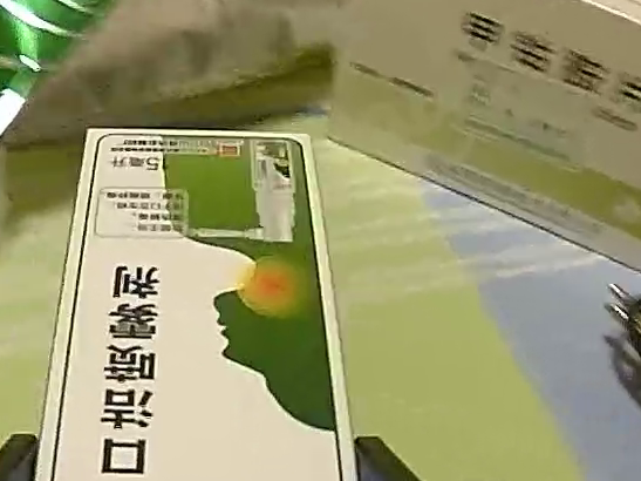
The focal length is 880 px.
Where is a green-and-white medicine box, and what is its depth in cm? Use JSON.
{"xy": [193, 467], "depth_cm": 14.0}
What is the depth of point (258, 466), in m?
0.14
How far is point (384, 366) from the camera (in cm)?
20.1
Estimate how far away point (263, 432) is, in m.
0.14
